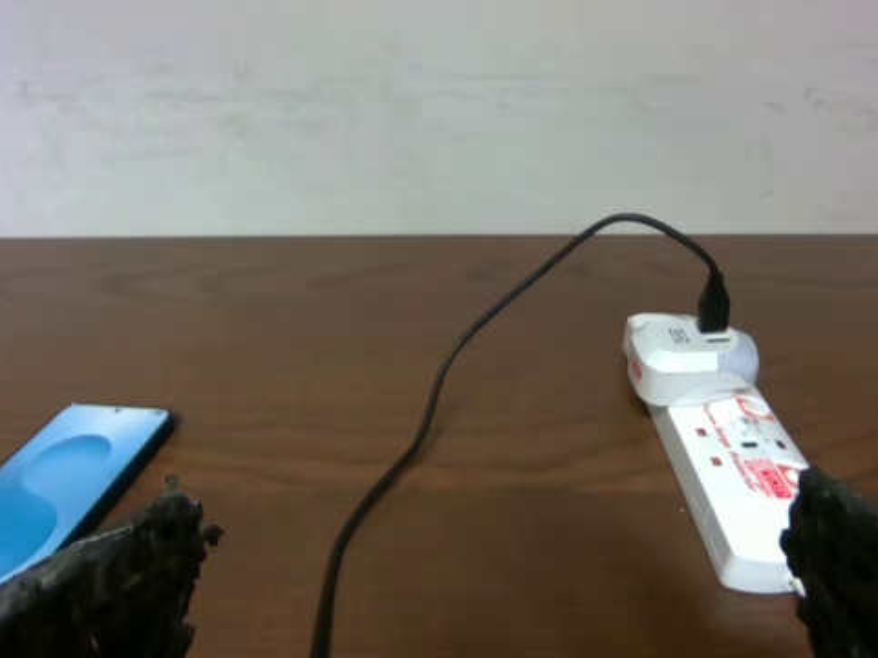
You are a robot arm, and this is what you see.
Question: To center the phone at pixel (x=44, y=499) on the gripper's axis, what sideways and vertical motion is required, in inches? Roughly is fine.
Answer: Move the gripper 9 inches left and 5 inches down.

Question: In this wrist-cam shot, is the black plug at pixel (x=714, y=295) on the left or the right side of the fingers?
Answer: It's right for the black plug at pixel (x=714, y=295).

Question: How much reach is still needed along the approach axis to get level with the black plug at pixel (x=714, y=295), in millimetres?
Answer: 237 millimetres.

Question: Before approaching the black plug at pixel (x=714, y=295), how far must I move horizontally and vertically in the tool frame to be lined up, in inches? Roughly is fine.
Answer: It's 5 inches right and 2 inches down.

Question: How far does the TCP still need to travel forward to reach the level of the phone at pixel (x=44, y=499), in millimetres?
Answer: Roughly 165 millimetres.

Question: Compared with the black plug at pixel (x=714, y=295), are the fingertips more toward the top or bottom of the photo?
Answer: The fingertips are closer to the bottom edge than the black plug at pixel (x=714, y=295).

